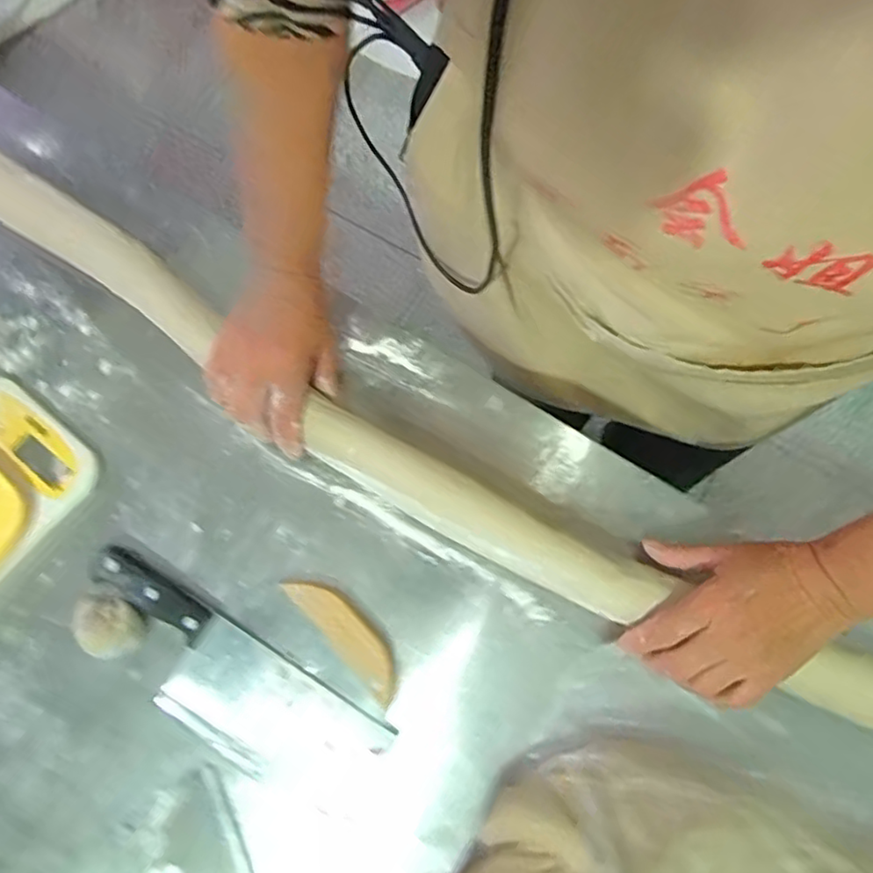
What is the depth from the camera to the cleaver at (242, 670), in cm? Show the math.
Edge pixels: (93, 576), (375, 772)
Actual span across the line of sight ≈ 26.8 cm
Apparent span = √((375 - 93)² + (772 - 576)²) = 343 px
Focal length ≈ 600 px
Depth = focal length × actual span / apparent span = 600 × 26.8 / 343 = 46.9 cm
